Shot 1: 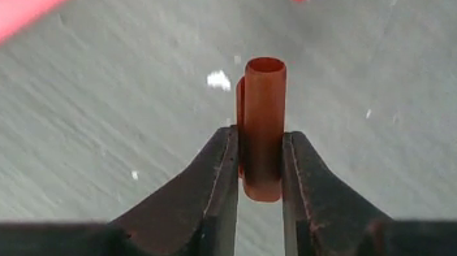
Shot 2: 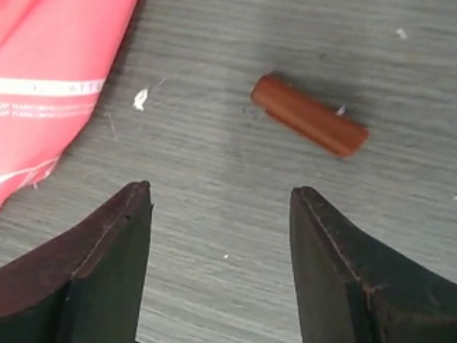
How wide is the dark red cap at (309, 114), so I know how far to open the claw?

0.5 in

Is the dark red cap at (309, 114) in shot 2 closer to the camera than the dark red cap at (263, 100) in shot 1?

No

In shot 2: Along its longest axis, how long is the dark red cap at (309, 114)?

1.7 in

